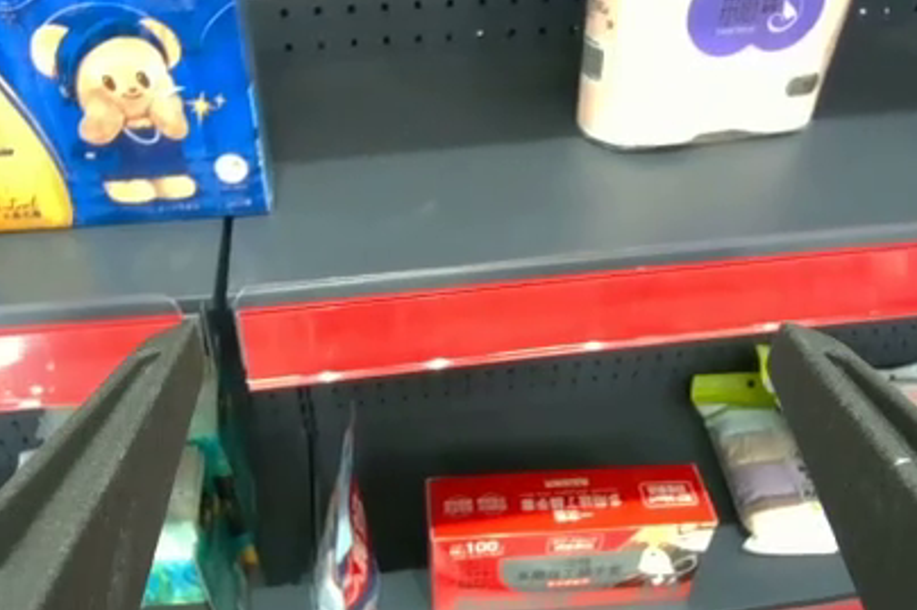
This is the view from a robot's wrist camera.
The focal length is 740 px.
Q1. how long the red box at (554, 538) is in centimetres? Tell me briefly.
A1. 23.9 cm.

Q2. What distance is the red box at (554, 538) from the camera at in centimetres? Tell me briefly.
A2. It's about 62.0 cm away.

